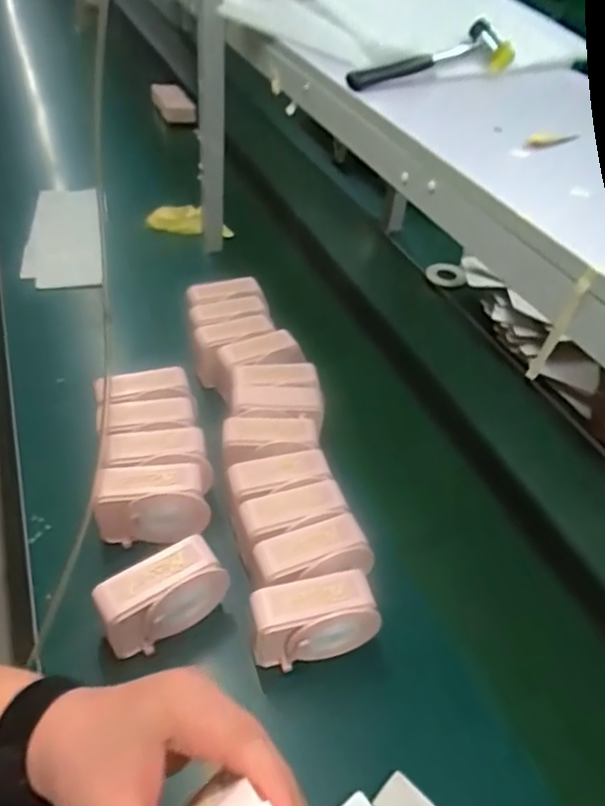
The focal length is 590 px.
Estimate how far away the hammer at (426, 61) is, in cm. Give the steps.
Edges: (345, 77), (515, 53)
Physical size parallel to the image plane: about 20.7 cm
Size in the image = sqrt((515 - 345)^2 + (77 - 53)^2) = 172 px
Distance = focal length * physical size / size in the image = 590 * 20.7 / 172 = 71.0 cm
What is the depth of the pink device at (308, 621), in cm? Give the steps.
Edges: (253, 640), (380, 613)
Physical size parallel to the image plane: about 13.7 cm
Size in the image = sqrt((380 - 253)^2 + (640 - 613)^2) = 130 px
Distance = focal length * physical size / size in the image = 590 * 13.7 / 130 = 62.2 cm
